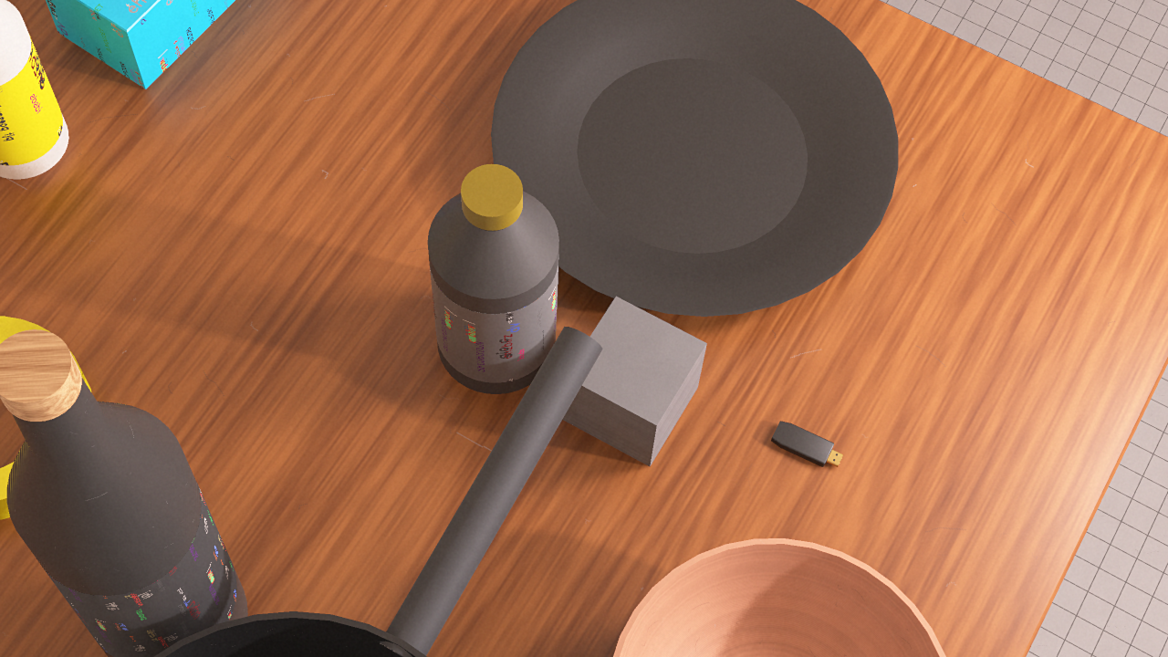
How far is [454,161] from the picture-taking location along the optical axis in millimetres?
1048

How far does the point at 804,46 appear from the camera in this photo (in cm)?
107.5

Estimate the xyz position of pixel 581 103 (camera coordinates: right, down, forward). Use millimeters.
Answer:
(-1, -136, 1062)

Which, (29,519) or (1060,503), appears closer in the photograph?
(29,519)

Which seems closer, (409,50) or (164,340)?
(164,340)

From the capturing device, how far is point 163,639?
32.59 inches

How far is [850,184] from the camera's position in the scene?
103.3 centimetres

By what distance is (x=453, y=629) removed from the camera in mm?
917

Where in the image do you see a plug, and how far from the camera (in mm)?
[806, 444], 965 mm

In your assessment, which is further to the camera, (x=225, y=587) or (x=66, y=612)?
(x=66, y=612)

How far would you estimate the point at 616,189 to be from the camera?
3.404ft

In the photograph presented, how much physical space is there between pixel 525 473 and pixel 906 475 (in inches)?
9.84

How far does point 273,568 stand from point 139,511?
21.1 centimetres

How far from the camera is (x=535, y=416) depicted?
82.4 cm

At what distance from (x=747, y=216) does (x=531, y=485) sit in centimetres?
21.1

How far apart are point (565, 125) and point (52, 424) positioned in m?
0.463

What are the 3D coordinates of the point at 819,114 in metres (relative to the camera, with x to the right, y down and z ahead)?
(0.142, -0.129, 1.061)

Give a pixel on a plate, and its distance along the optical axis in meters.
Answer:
(699, 149), 1.052 meters

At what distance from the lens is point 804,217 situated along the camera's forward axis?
3.376 ft
